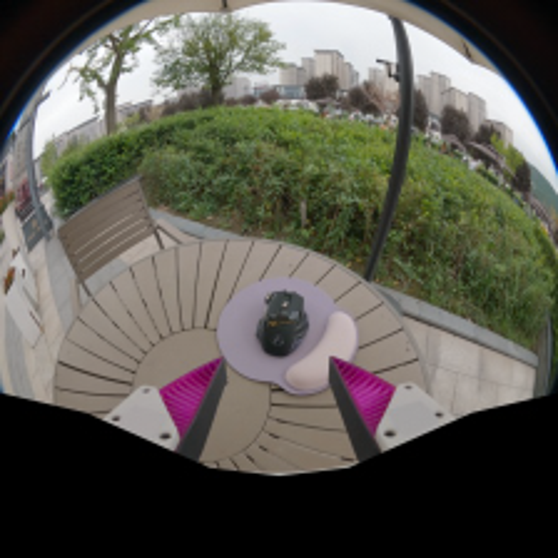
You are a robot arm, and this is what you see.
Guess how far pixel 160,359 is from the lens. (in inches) 13.0
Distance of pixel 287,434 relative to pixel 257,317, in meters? 0.218
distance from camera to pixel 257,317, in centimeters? 40.0
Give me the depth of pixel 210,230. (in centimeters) 195.8
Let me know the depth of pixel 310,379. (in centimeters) 30.2
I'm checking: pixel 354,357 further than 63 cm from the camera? no
